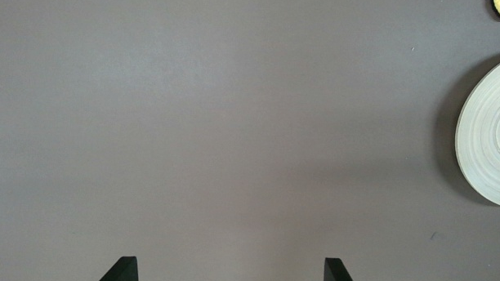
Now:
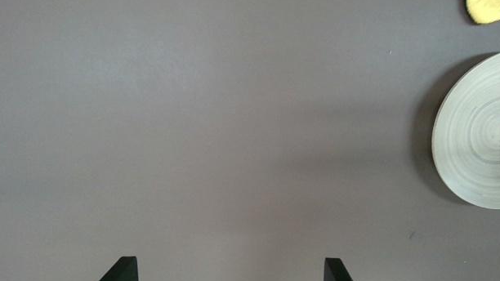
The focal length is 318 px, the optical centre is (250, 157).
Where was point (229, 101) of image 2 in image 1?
[250, 97]
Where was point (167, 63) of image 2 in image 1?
[191, 59]
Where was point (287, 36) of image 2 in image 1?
[309, 33]
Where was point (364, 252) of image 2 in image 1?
[383, 252]
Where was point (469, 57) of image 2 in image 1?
[495, 54]
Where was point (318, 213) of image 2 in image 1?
[337, 210]
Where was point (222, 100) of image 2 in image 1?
[244, 96]
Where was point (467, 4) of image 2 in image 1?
[494, 0]
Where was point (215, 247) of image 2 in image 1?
[233, 241]
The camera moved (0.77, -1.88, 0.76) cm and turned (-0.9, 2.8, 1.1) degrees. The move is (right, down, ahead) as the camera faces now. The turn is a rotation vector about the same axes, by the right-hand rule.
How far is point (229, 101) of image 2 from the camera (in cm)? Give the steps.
Same point in image 1: (250, 97)
Lens distortion: small
Corrected for the turn = (250, 97) rotated by (0.9, -2.8, -1.1) degrees = (233, 92)
Shift in y = 92 - 101 = -9 px, too small to triangulate
Estimated depth: about 59.2 cm
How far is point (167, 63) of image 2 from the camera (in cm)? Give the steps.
Same point in image 1: (191, 59)
Lens distortion: small
Corrected for the turn = (191, 59) rotated by (0.9, -2.8, -1.1) degrees = (172, 54)
Shift in y = 54 - 63 = -9 px, too small to triangulate
Estimated depth: about 57.6 cm
